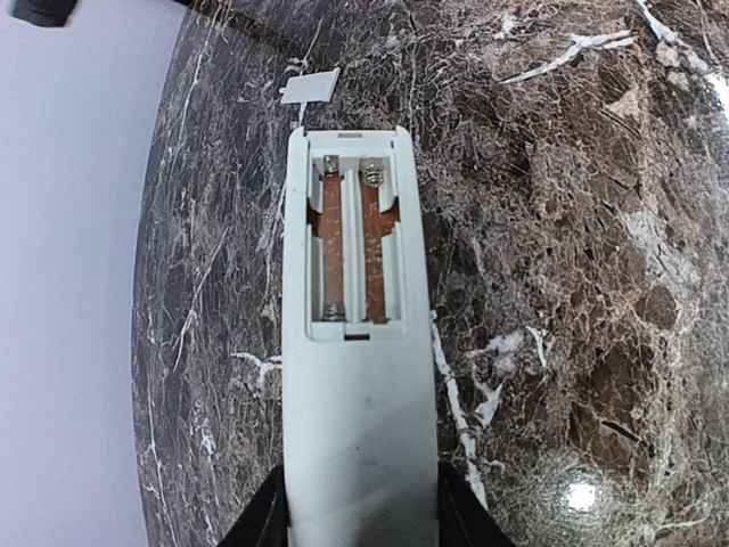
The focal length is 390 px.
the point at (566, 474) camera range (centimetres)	12.9
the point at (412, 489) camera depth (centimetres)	7.8
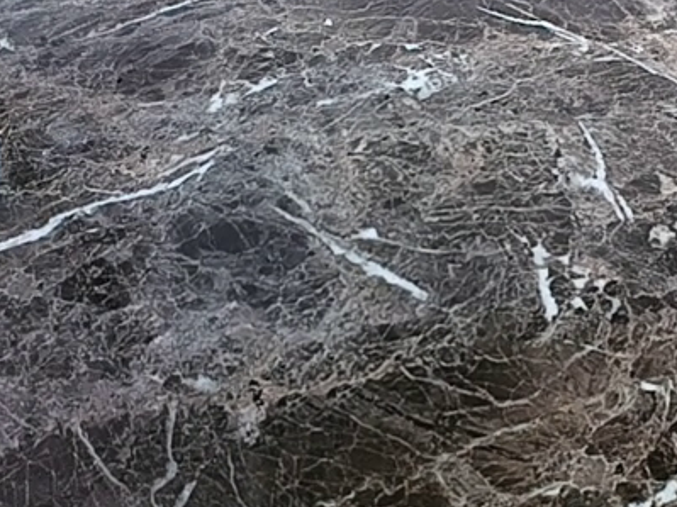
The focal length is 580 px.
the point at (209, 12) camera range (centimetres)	38.0
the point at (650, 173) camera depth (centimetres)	27.8
